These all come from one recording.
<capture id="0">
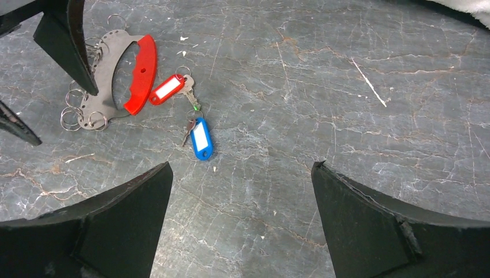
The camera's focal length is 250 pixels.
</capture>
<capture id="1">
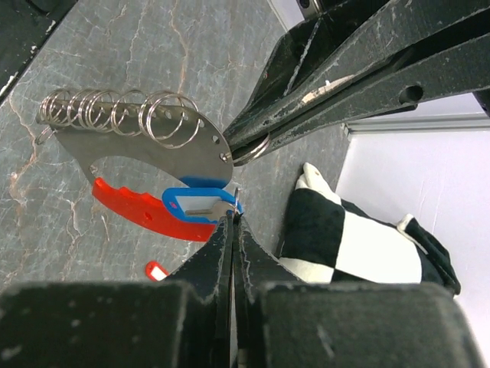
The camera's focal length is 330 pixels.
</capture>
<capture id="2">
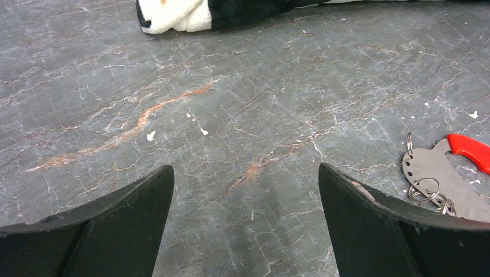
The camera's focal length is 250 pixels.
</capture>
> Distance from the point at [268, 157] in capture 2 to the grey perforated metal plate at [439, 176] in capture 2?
Approximately 14.8 centimetres
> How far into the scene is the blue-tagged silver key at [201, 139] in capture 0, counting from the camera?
Approximately 25.8 centimetres
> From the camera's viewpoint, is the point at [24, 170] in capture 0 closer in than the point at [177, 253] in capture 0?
Nope
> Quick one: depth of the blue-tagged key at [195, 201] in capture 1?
Approximately 16.9 centimetres
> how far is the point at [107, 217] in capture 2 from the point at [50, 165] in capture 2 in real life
Approximately 17.3 centimetres
